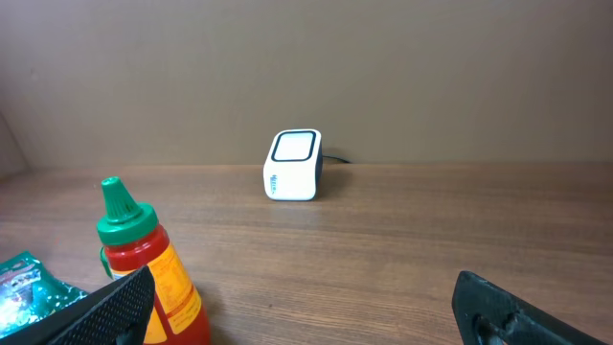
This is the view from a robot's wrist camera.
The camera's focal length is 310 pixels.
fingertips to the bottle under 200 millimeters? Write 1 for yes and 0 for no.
1

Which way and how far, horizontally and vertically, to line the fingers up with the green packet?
310 millimeters left, 206 millimeters down.

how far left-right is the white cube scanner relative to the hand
18 millimeters left.

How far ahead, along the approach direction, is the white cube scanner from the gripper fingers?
Around 405 millimeters.

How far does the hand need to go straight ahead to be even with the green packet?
Around 189 millimeters.

